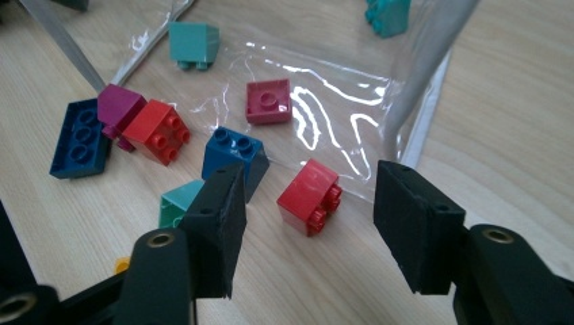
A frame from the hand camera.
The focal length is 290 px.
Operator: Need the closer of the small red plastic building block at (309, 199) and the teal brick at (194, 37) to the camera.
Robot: the small red plastic building block
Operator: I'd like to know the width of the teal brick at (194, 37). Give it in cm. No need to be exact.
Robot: 4 cm
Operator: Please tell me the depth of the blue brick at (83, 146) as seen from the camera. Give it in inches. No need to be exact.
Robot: 8 in
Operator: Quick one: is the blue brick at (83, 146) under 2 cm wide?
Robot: no
